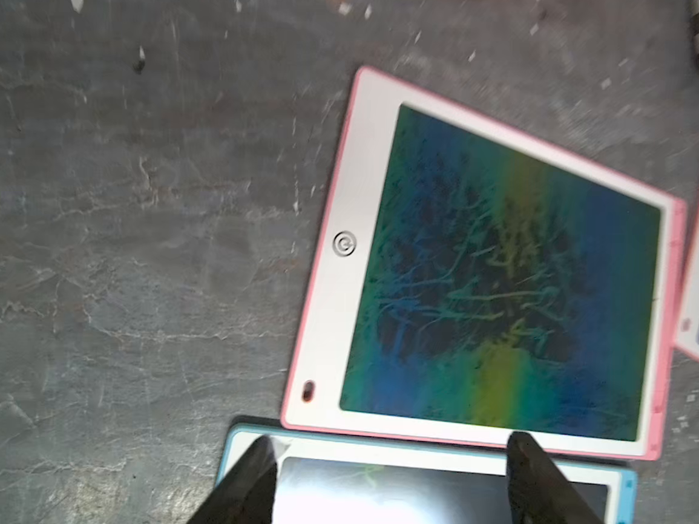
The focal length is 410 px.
> depth of point (223, 253)
(in centimetres) Roughly is fine.
Approx. 21 centimeters.
> How much distance lies between point (206, 110) and point (223, 253), point to point? (in centimetres) Roughly is fine.
Approx. 7 centimeters.
> depth from camera for point (88, 331)
(in centimetres) Roughly is fine.
Approx. 20 centimeters.
> what is distance of point (212, 445) to the camera
(in centimetres) Roughly is fine.
Approx. 21 centimeters.
> How far back from the lens is point (396, 278)? (in centimetres) Roughly is fine.
Approx. 23 centimeters.
> Which is nearer in depth, point (7, 237) or point (528, 363)?
Point (7, 237).
